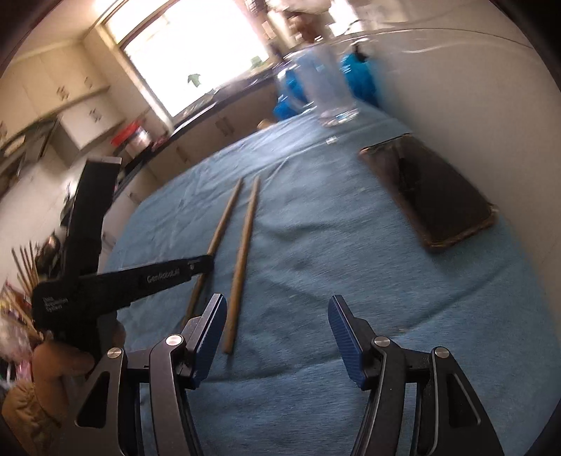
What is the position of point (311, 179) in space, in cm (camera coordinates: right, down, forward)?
(4.2, -7.5, 24.8)

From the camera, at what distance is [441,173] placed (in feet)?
0.497

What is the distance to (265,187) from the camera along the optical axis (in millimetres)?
284

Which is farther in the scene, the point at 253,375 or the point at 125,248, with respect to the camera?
the point at 125,248

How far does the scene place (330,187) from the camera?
8.83 inches

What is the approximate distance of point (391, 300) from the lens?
4.90 inches

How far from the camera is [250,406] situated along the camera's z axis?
11.6 cm

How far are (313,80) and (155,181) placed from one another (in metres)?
1.607

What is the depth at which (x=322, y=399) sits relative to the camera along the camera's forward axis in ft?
0.335

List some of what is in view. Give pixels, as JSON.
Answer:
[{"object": "bright window", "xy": [189, 53]}]

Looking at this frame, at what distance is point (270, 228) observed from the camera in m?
0.225

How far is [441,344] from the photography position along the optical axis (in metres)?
0.088

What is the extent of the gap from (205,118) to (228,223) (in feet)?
4.301

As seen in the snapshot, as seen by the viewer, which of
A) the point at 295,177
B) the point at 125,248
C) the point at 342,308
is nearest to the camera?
the point at 342,308

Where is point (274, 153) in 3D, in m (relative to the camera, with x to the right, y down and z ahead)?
(-0.003, -0.152, 0.347)

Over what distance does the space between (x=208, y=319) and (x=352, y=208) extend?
0.158m

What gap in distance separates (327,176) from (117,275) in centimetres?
22.8

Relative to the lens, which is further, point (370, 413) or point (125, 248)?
point (125, 248)
